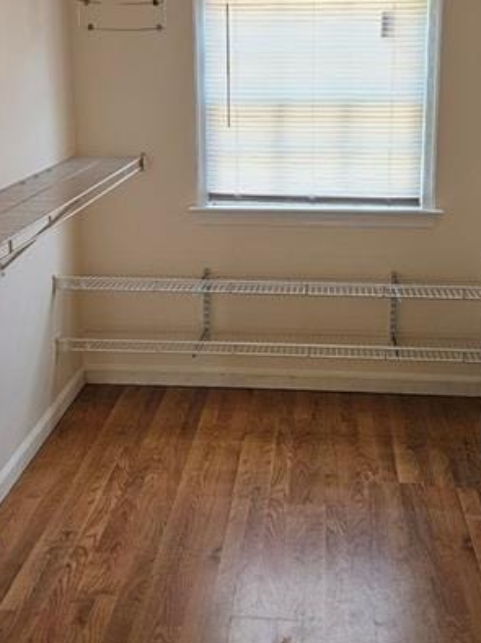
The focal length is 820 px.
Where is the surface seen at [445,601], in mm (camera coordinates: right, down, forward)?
(594, 797, 2502)

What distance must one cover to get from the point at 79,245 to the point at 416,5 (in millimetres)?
1844

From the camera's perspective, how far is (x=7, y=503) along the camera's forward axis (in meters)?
3.00

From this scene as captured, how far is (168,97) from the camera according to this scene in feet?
11.6

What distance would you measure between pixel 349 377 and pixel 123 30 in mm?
1869

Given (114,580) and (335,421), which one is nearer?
(114,580)

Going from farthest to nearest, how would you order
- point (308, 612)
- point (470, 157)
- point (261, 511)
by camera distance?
point (470, 157) > point (261, 511) > point (308, 612)

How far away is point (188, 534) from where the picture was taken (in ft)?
9.24

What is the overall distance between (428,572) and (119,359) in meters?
1.83

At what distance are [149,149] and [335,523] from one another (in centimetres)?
178

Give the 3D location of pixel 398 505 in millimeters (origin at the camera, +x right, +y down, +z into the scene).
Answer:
(552, 629, 2974)

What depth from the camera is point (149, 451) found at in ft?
11.0

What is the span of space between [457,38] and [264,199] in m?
1.09

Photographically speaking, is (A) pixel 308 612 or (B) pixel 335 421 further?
(B) pixel 335 421

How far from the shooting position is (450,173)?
3.50 metres

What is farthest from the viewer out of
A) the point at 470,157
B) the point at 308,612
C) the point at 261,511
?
the point at 470,157

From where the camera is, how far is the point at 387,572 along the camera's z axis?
2.63 m

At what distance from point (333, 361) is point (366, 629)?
1.60 m

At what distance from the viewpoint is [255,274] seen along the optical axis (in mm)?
3754

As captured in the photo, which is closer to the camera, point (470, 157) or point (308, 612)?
point (308, 612)

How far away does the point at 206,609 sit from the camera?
2.48m

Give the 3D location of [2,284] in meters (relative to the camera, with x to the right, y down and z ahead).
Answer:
(-0.84, -0.13, 2.90)

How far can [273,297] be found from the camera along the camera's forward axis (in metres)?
3.81
